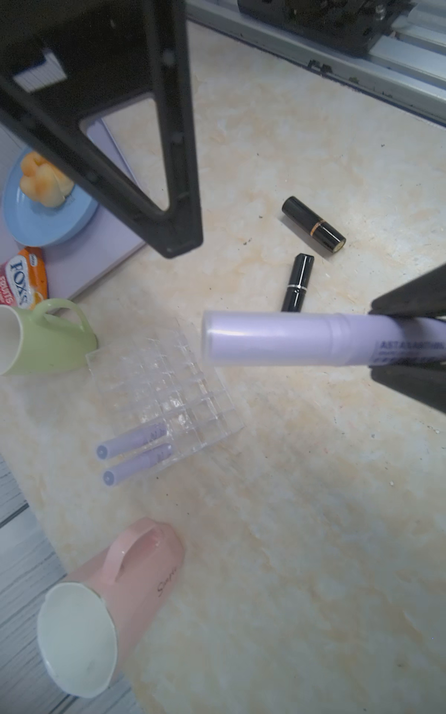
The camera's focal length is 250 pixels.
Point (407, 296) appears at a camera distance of 7 cm.
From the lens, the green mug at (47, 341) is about 29 cm away.
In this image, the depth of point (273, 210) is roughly 30 cm.
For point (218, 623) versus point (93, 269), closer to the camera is point (218, 623).
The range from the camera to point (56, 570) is 36 cm.
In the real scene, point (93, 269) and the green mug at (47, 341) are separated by 13 cm, point to point.
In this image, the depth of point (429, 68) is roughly 26 cm.
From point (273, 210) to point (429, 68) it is 20 cm.
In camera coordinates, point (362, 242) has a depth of 26 cm.
